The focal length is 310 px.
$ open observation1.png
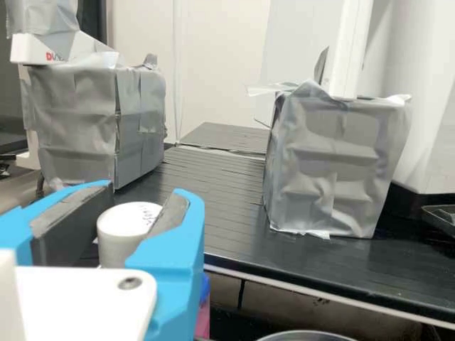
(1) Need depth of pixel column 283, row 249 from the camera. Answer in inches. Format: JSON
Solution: {"result_in": 9.2}
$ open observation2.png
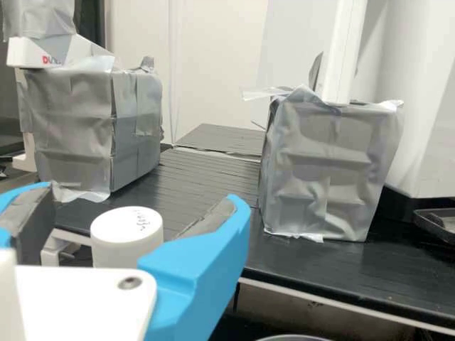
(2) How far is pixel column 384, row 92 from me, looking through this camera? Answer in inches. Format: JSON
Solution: {"result_in": 11.2}
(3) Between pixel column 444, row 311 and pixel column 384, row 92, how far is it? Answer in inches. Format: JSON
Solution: {"result_in": 7.2}
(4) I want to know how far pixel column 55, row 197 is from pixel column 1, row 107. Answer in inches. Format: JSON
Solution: {"result_in": 5.8}
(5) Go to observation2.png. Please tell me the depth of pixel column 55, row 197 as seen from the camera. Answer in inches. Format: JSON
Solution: {"result_in": 12.1}
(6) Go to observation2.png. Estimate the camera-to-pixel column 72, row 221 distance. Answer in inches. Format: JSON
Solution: {"result_in": 9.9}
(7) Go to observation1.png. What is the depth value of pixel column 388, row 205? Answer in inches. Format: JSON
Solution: {"result_in": 12.4}
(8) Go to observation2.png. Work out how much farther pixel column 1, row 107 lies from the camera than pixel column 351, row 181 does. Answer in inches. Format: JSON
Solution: {"result_in": 4.4}
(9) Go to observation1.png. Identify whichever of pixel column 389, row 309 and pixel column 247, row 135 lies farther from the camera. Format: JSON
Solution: {"result": "pixel column 247, row 135"}
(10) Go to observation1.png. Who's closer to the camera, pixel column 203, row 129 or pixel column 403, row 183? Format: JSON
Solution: {"result": "pixel column 403, row 183"}
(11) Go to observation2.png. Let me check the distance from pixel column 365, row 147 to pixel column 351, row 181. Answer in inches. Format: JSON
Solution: {"result_in": 1.1}
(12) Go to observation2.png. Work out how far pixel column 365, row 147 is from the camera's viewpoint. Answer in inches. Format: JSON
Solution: {"result_in": 9.5}
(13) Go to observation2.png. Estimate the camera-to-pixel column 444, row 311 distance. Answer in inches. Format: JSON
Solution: {"result_in": 7.5}
